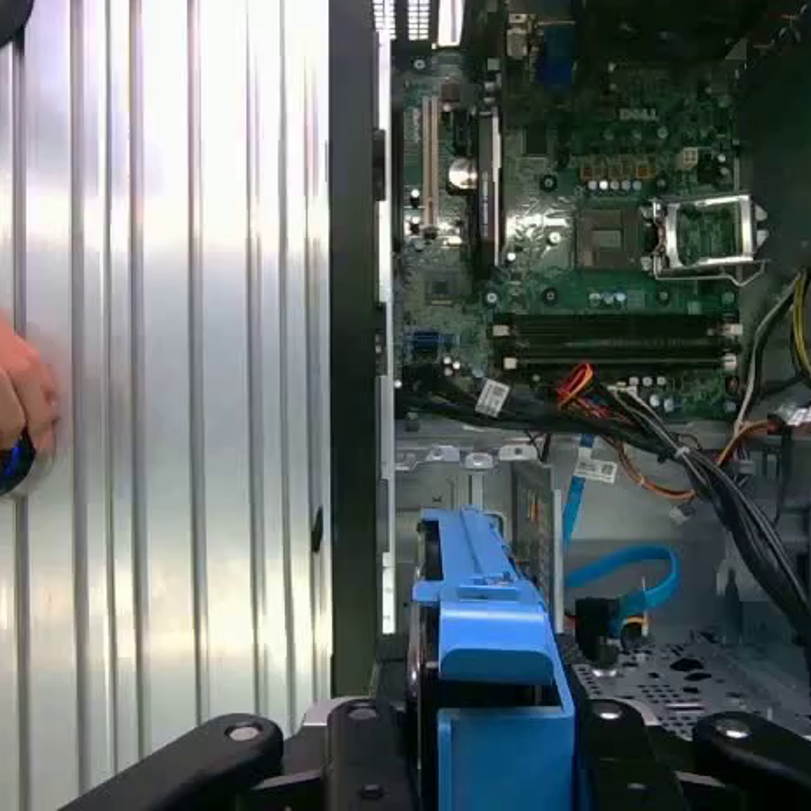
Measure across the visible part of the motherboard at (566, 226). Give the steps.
Actual span ≈ 21.3 cm
Opposite edges: (550, 385), (583, 63)
Span in pixels = √((583 - 550)² + (385 - 63)²) = 324 px
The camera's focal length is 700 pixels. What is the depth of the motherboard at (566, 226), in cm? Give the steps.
Distance from the camera = focal length · actual span / span in pixels = 700 · 21.3 / 324 = 46.0 cm
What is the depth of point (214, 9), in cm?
47.2
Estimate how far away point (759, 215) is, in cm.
43.1
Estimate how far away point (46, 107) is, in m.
0.469
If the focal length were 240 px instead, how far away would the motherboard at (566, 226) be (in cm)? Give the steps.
Distance from the camera = focal length · actual span / span in pixels = 240 · 21.3 / 324 = 15.8 cm
